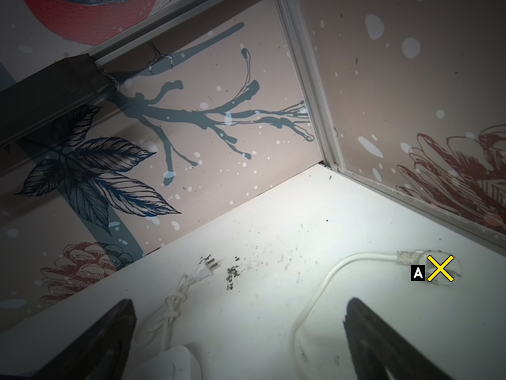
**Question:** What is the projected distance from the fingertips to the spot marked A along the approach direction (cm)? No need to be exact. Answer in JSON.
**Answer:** {"result_cm": 9}

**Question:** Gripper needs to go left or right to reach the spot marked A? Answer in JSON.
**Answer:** {"result": "right"}

